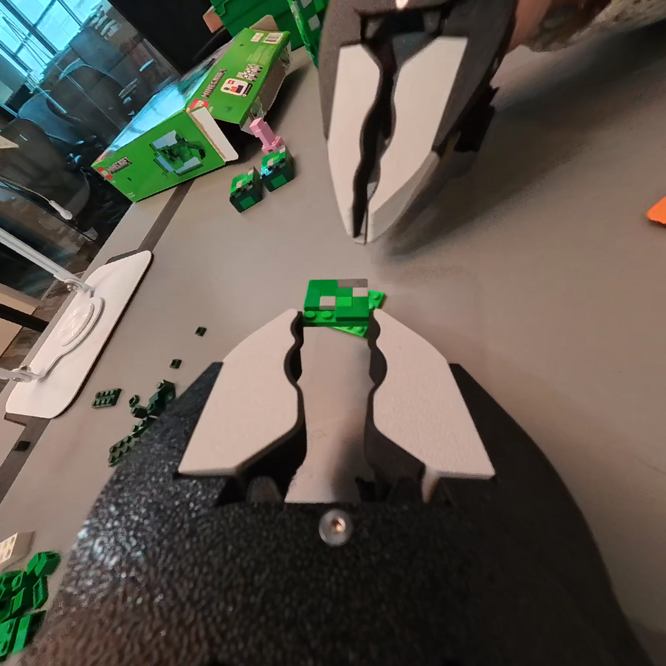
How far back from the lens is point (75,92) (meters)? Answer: 2.565 metres.
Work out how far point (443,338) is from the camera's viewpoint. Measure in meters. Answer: Maybe 0.150 metres.
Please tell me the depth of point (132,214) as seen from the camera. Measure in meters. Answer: 0.511 metres from the camera.
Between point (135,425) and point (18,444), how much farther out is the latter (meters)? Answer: Close to 0.073 metres.
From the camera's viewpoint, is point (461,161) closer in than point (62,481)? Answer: yes
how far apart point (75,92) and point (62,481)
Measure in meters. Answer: I get 3.927 metres.
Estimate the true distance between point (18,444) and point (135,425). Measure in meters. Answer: Close to 0.191 metres.
